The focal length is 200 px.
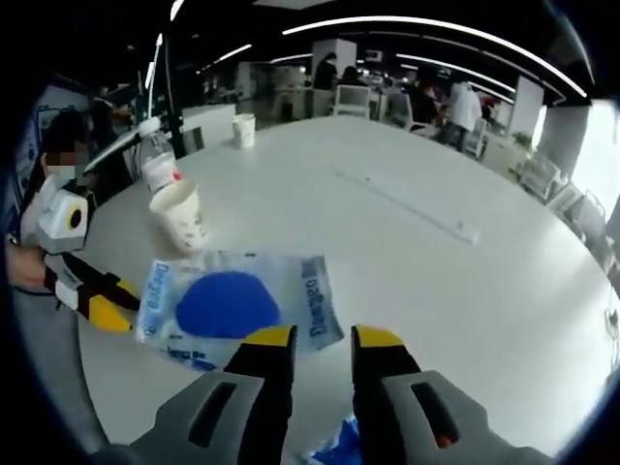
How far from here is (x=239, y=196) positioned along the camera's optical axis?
0.339 m

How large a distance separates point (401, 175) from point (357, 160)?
11.2 cm

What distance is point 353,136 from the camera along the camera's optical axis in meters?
0.625

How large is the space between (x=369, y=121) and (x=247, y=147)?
62.6 cm

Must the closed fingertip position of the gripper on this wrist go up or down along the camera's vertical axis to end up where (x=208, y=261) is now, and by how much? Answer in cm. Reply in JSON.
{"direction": "up", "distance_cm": 2.6}

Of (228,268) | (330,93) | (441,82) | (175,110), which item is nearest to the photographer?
(228,268)

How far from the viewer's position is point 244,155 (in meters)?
0.482

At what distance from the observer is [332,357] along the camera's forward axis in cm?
15.8

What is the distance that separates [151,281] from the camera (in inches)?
6.71

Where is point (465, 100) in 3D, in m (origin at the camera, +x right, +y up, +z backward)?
(1.633, 1.518, -1.461)

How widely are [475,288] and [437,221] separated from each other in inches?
5.28

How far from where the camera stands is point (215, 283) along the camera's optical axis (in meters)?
0.195

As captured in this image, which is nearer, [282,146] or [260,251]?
[260,251]

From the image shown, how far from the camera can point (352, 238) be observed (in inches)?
10.55

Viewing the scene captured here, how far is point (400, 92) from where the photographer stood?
1978 mm

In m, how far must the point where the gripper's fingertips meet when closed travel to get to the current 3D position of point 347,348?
0.060

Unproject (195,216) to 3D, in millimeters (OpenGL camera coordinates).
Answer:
(-148, 24, -213)

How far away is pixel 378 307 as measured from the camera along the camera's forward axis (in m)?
0.195

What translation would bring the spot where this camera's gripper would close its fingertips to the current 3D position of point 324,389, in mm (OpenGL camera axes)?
(-7, -72, -8)

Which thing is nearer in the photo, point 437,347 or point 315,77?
point 437,347

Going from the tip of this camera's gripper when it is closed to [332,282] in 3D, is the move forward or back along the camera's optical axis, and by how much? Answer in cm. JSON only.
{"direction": "forward", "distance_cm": 9.0}

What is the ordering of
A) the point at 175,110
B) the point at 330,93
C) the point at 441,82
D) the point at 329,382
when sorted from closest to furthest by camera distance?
the point at 329,382, the point at 175,110, the point at 441,82, the point at 330,93

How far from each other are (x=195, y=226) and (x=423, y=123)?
2.624 meters

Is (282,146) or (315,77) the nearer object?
(282,146)

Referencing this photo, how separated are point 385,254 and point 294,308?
0.436ft

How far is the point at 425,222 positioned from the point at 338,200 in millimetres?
148

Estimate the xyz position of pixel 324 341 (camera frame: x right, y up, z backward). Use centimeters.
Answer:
(0.4, -8.6, -15.3)
